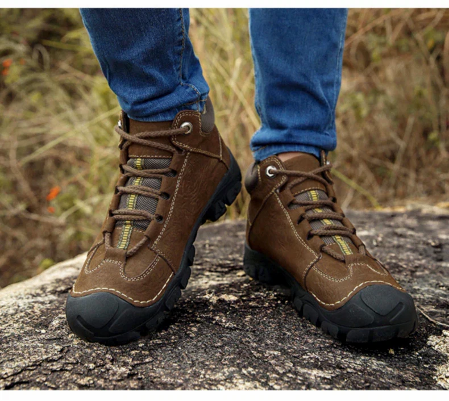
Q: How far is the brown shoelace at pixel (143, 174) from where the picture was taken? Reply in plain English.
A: I'd estimate 0.737m.
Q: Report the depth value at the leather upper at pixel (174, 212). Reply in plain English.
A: Roughly 0.739m from the viewpoint.
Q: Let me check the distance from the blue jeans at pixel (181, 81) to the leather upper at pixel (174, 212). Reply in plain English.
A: roughly 0.142m
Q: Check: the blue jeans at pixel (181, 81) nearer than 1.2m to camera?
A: Yes
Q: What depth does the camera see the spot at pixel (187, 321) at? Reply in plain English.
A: Looks like 0.724m.
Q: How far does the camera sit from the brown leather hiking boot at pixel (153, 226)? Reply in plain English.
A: Depth: 0.716m.
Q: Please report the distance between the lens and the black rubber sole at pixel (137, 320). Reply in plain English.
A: Somewhere near 0.674m.
